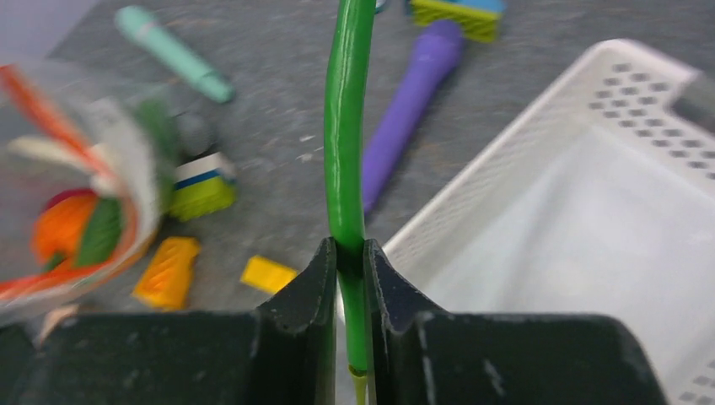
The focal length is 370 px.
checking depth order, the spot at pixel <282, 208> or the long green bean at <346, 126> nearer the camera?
the long green bean at <346, 126>
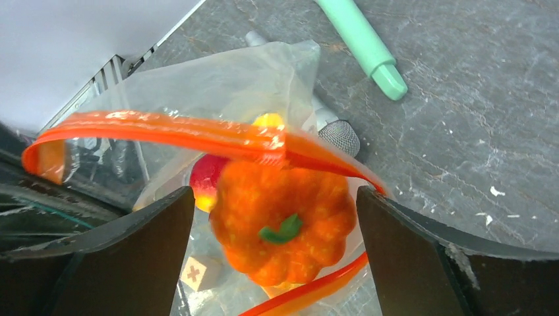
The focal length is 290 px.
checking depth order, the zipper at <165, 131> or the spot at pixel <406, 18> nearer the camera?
the zipper at <165, 131>
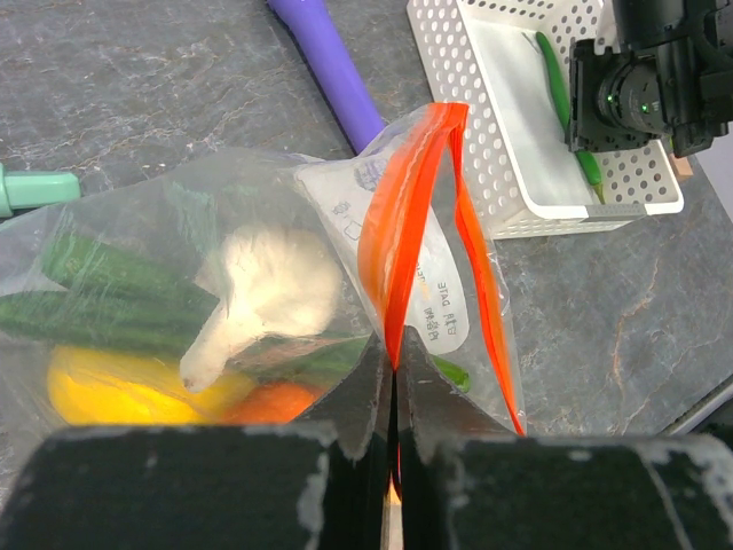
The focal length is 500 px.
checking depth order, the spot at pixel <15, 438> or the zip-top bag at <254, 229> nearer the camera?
the zip-top bag at <254, 229>
